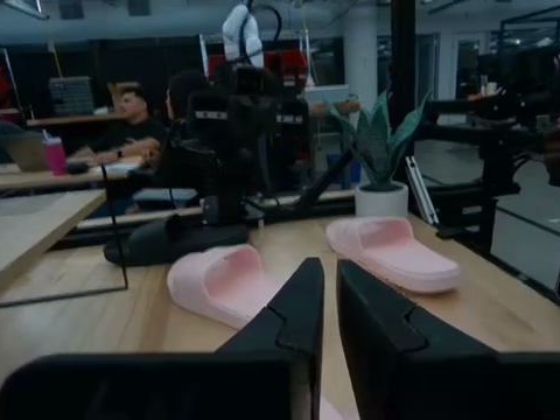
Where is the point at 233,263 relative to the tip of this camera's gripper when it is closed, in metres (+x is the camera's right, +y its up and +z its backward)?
(-0.074, -0.049, -0.385)

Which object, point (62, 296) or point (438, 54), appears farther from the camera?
point (438, 54)

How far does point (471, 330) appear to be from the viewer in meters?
0.385

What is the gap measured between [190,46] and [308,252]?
3917mm

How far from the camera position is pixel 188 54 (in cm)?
400.4

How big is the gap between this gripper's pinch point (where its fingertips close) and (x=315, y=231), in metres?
0.633

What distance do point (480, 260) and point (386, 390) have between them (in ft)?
1.805

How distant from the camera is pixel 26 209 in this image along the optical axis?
18.20 inches

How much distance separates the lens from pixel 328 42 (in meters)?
4.269

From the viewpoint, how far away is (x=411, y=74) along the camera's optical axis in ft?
2.294

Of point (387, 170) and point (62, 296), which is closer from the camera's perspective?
point (62, 296)

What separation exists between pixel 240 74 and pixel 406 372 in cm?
59.8

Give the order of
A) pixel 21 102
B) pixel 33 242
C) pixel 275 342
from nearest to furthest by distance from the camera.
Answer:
pixel 275 342 → pixel 33 242 → pixel 21 102

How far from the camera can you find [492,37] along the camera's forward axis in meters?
3.883

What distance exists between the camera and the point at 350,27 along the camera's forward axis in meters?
4.161

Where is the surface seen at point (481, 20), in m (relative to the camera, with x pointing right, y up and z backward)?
(2.118, 1.996, -3.875)

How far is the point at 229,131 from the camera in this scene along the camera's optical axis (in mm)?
581

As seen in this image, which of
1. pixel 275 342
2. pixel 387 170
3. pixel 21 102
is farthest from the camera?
pixel 21 102

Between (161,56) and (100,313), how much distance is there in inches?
159.74

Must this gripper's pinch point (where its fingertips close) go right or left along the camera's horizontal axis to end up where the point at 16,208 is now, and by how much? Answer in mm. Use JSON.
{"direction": "left", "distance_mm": 339}

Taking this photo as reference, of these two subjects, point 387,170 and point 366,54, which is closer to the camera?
point 387,170

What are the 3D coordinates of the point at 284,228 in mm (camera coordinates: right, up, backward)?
(9, -37, -770)

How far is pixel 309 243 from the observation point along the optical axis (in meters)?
0.681

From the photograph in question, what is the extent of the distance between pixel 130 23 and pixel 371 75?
8.523 feet

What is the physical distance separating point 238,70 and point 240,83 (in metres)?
0.019

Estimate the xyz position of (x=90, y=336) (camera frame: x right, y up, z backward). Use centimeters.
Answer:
(-21.6, -14.4, -43.5)

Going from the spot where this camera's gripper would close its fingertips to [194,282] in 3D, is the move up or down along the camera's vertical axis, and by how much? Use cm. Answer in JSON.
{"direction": "down", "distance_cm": 6.8}
